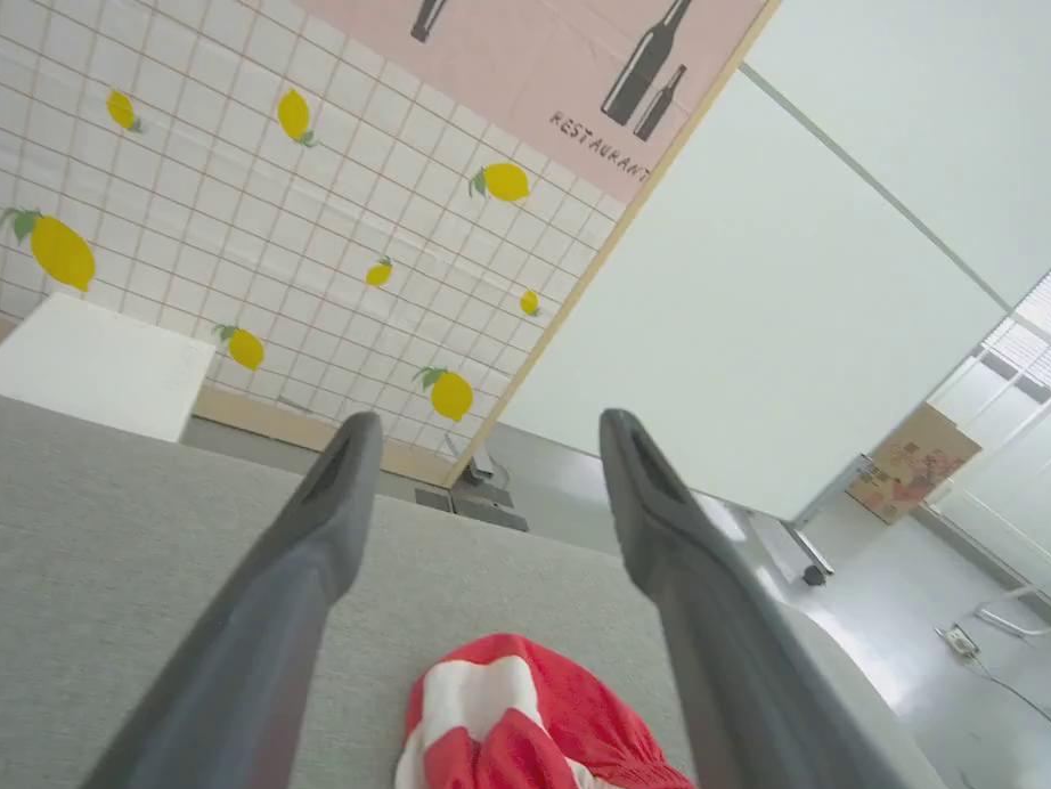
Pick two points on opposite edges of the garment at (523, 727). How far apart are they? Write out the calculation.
True span ≈ 12.8 cm
Endpoints: (406, 727), (646, 727)
Apparent span = 646 − 406 = 240 px
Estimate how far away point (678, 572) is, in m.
0.089
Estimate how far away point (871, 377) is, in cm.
135.5
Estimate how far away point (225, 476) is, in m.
0.380
